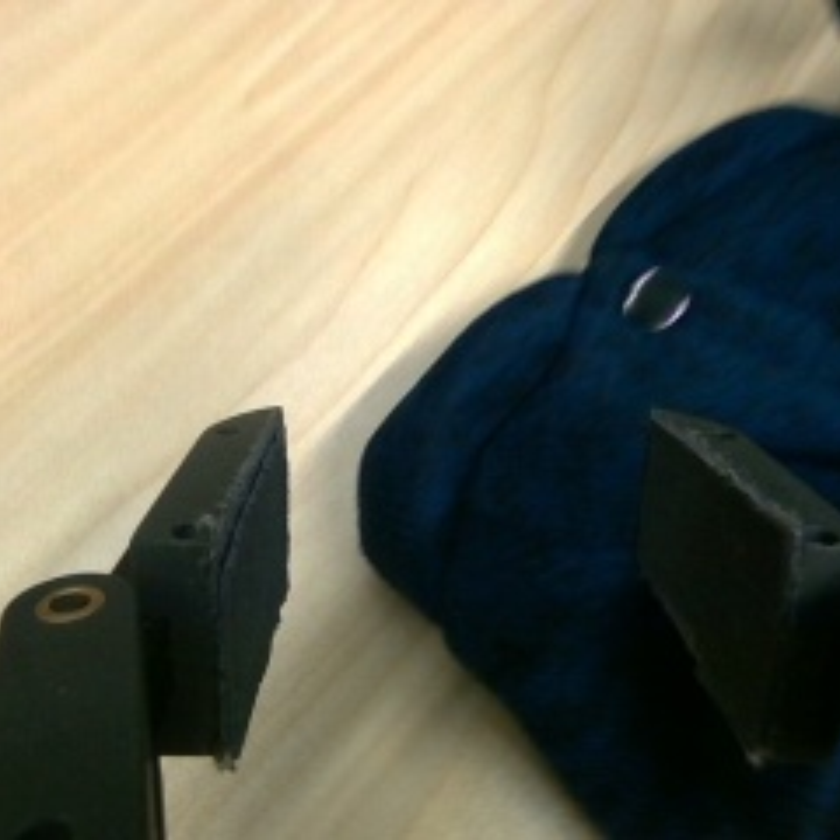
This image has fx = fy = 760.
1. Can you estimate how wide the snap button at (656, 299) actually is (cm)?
1.3cm
